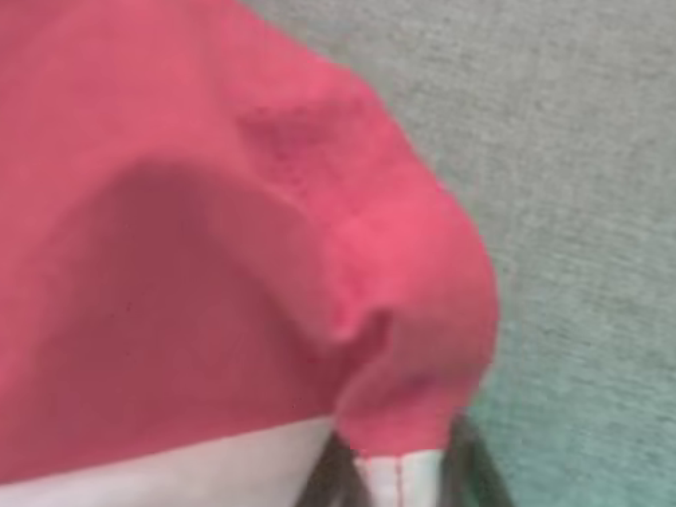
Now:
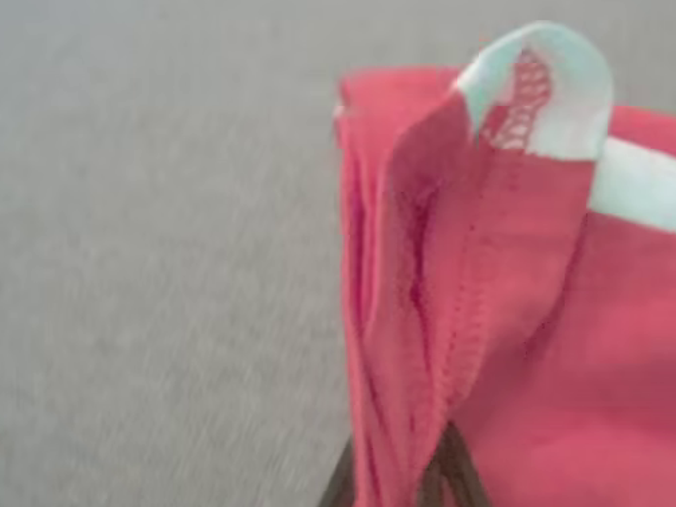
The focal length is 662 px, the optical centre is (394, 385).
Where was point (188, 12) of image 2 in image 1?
out of view
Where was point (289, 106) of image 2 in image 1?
out of view
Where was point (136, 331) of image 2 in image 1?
out of view
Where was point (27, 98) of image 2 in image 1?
out of view
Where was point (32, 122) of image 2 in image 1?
out of view
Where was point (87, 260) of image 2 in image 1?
out of view
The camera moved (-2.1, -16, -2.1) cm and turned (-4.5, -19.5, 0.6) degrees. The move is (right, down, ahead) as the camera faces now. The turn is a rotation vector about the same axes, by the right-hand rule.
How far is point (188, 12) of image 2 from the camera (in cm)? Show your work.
Match in image 1: out of view, so can't triangulate
Depth ≈ 29.3 cm
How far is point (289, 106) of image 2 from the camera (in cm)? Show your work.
Match in image 1: out of view, so can't triangulate
Depth ≈ 24.7 cm
